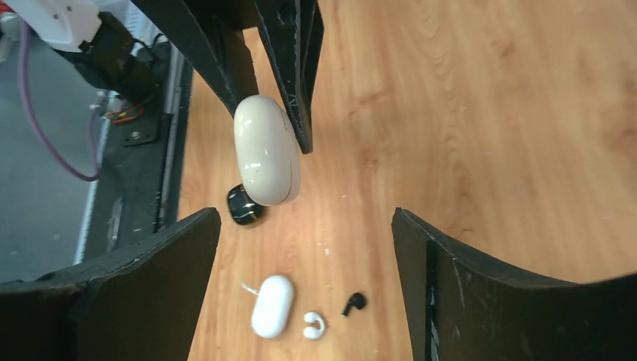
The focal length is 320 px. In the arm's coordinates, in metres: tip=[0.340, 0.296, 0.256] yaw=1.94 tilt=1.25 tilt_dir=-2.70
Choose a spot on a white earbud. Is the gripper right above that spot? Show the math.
White earbud: at (312, 332)
Where the gripper would land: (355, 269)
Error right in the picture ≈ -0.048 m
Error up in the picture ≈ -0.066 m
Picture right, in the arm's axes = (cos(yaw), sin(yaw)) = (cos(1.94), sin(1.94)) = (-0.361, 0.933)
Picture up, in the arm's axes = (-sin(yaw), cos(yaw)) = (-0.933, -0.361)
Move = error right × picture right + error up × picture up = -0.048 × (-0.361, 0.933) + (-0.066) × (-0.933, -0.361) = (0.079, -0.021) m
New position = tip + move = (0.340, 0.296) + (0.079, -0.021) = (0.419, 0.275) m
Length of the move = √(0.079² + (-0.021)²) = 0.082 m
Lined up (within 0.02 m)? 0.082 ≥ 0.02, so no
